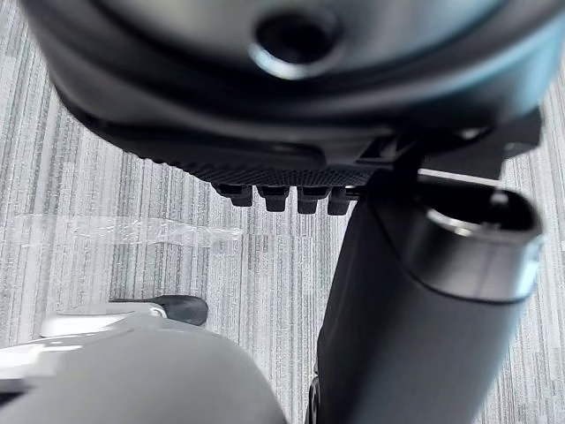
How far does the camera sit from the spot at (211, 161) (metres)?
0.073
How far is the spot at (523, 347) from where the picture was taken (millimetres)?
740
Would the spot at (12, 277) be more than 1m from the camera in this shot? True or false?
False.
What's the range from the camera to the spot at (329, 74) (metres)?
0.052
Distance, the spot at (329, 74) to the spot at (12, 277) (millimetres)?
705
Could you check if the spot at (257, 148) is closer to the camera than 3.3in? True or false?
True.
